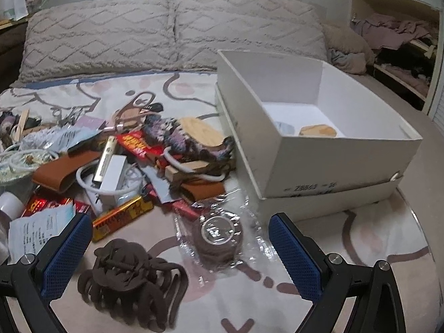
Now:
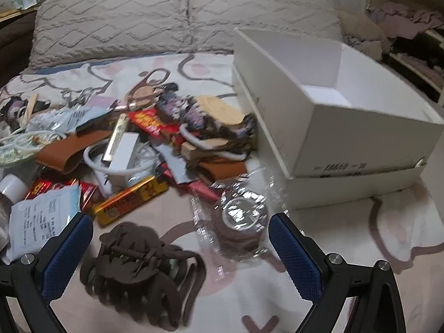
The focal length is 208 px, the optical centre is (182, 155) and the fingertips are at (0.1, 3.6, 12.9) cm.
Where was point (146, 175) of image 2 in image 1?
[134, 195]
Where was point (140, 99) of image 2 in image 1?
[127, 120]
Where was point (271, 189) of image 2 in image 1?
[246, 208]
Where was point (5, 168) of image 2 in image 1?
[2, 185]
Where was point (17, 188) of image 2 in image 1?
[15, 205]
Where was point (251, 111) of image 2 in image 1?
[230, 134]
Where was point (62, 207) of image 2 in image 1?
[59, 224]
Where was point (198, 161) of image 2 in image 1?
[180, 183]
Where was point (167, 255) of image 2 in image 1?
[154, 267]
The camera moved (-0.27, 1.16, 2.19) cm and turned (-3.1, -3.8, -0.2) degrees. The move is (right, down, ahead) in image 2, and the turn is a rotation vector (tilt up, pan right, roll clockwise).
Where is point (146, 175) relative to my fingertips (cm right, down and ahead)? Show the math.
Same point in image 1: (134, 195)
Lens distortion: small
Corrected for the turn = (134, 195) rotated by (3.1, 3.8, 0.2) degrees = (149, 183)
Parallax in y = 183 - 175 = 8 px, too small to triangulate
Depth ≈ 20.5 cm
Right of the camera = (x - centre x) · depth / focal length = (146 - 182) · 20.5 / 208 = -3.5 cm
Down from the camera = (y - centre y) · depth / focal length = (175 - 155) · 20.5 / 208 = 2.0 cm
From the fingertips = (right, down, depth) - fingertips = (-3.5, 2.0, 20.5) - (0.1, 3.6, 12.9) = (-3.6, -1.6, 7.6) cm
Is that point where the fingertips would close? no
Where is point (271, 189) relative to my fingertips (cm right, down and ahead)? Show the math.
Same point in image 1: (246, 208)
Lens distortion: too large to triangulate
Depth ≈ 16.9 cm
Right of the camera ≈ 7.9 cm
Down from the camera ≈ 3.0 cm
From the fingertips = (right, down, depth) - fingertips = (7.9, 3.0, 16.9) - (0.1, 3.6, 12.9) = (7.8, -0.6, 4.0) cm
Is that point where the fingertips would close? no
